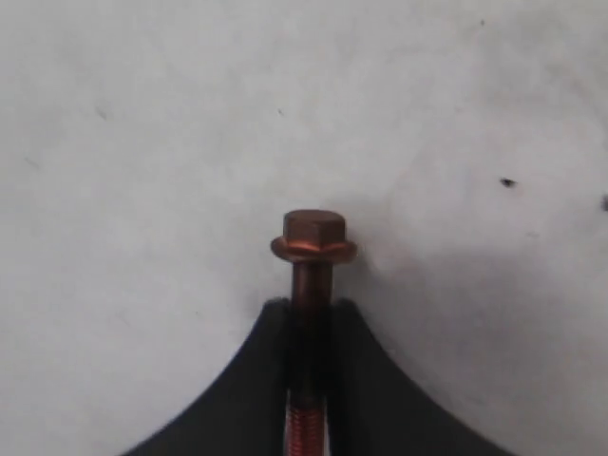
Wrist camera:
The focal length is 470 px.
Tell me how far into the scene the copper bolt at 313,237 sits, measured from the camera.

About 0.099 meters.

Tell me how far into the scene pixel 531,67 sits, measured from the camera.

About 0.106 meters.

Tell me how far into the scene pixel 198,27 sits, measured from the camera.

About 0.117 meters.

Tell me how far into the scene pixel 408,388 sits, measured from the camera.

About 0.079 meters.

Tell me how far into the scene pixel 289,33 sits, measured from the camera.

About 0.114 meters.

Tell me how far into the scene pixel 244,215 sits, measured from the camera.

About 0.124 meters.

